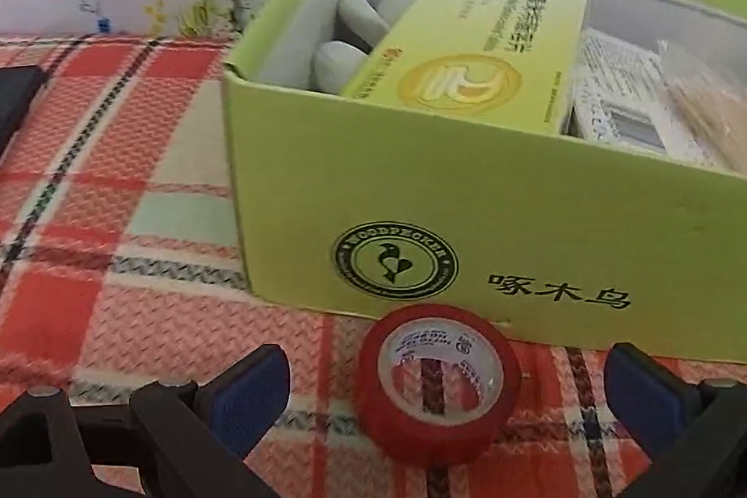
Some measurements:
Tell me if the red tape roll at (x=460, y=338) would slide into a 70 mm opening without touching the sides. Yes
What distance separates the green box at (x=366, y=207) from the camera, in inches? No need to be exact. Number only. 6
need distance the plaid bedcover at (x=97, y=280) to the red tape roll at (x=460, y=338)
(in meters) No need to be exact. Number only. 0.12
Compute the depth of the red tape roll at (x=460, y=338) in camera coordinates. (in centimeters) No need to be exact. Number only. 18
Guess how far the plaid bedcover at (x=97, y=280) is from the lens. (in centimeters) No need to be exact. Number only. 18
